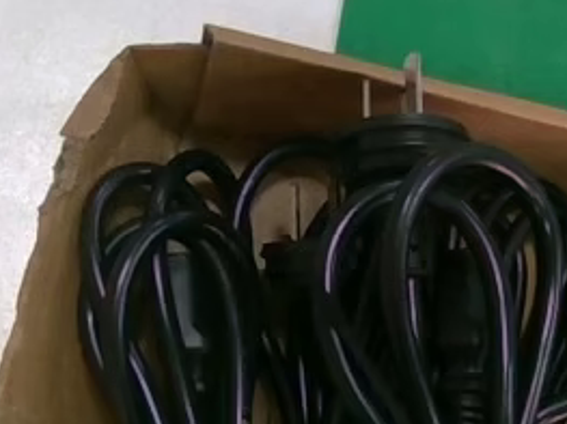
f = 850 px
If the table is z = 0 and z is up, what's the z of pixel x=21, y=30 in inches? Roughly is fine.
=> 0
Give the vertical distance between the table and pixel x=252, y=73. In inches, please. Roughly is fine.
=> 2
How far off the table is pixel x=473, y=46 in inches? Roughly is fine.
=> 0
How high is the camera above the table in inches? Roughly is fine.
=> 10
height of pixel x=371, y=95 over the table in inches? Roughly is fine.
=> 2
